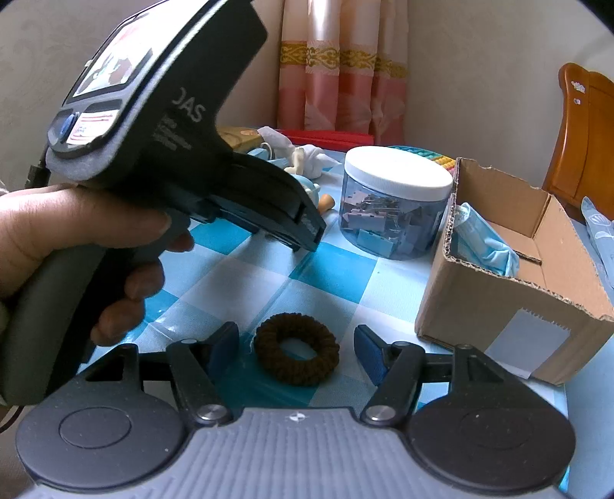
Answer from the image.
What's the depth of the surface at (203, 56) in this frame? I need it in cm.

about 6.2 cm

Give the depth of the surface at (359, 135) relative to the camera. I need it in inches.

about 18.7 in

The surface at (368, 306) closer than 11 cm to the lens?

no

